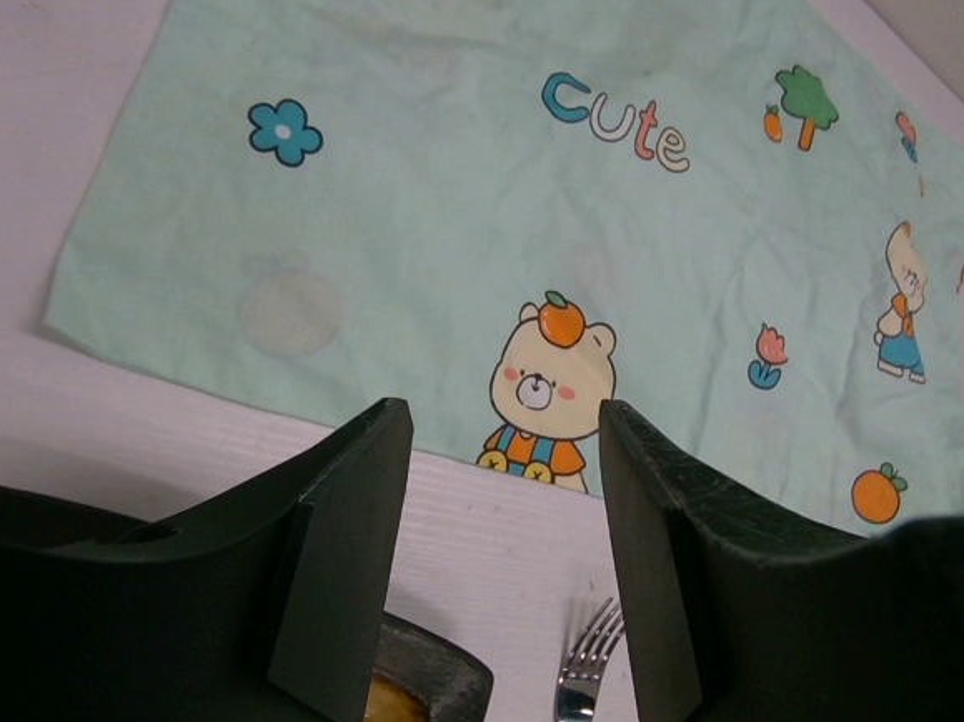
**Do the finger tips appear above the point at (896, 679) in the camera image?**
yes

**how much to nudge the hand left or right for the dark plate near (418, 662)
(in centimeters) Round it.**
left: 3

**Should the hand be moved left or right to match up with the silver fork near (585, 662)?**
right

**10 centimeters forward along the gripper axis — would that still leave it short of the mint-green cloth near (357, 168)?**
yes

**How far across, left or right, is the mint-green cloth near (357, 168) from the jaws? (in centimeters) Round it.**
left: 6

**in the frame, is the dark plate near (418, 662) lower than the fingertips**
yes

